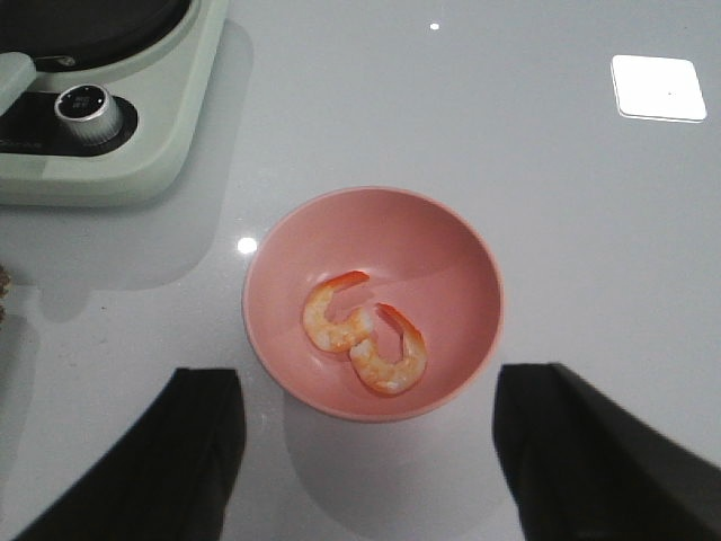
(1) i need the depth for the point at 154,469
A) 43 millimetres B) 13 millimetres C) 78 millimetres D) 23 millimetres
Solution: C
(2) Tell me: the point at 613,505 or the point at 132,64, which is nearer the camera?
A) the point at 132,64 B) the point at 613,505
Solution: B
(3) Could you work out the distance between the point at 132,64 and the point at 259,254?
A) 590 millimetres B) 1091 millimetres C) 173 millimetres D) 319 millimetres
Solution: C
